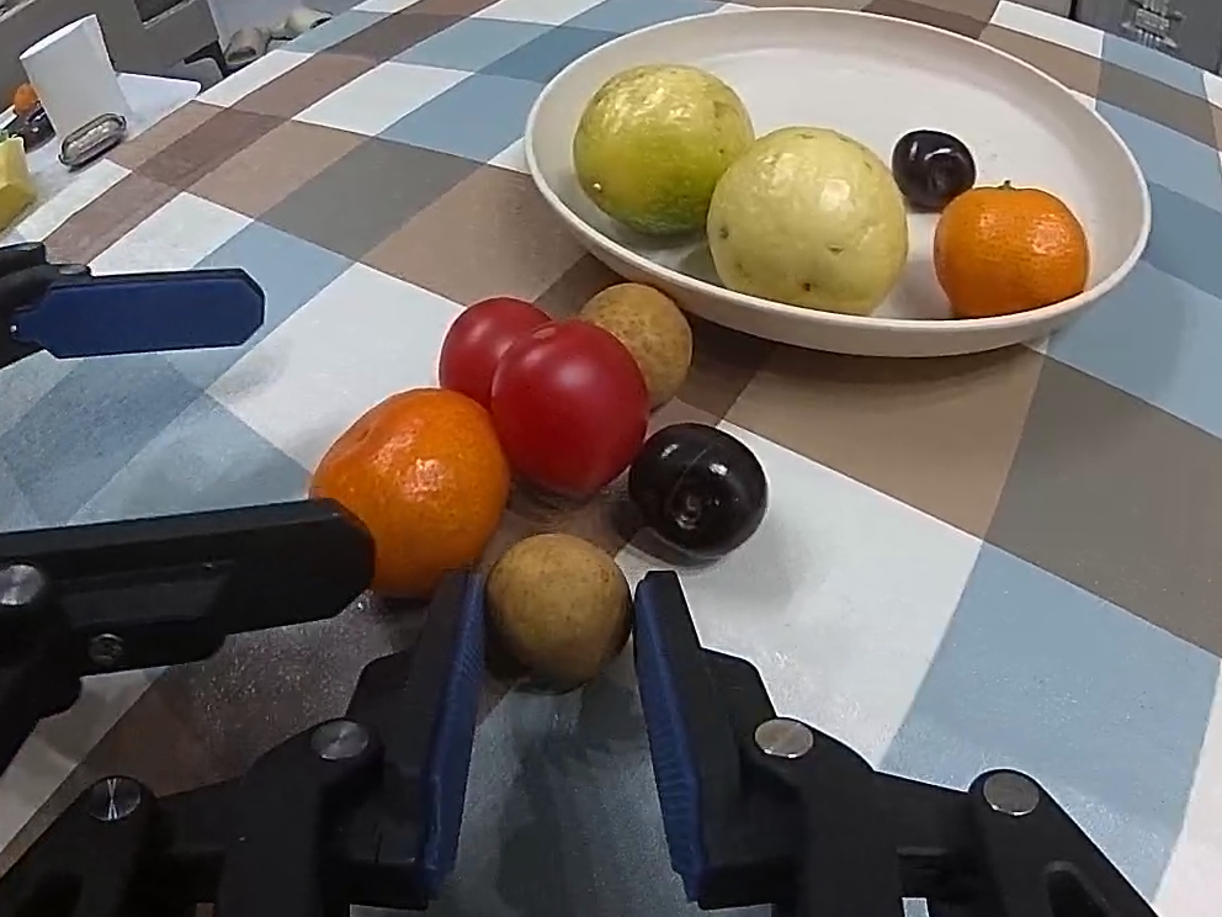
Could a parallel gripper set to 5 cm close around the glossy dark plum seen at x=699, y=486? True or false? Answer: True.
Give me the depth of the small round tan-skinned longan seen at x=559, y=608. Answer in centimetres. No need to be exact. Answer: Somewhere near 12 cm.
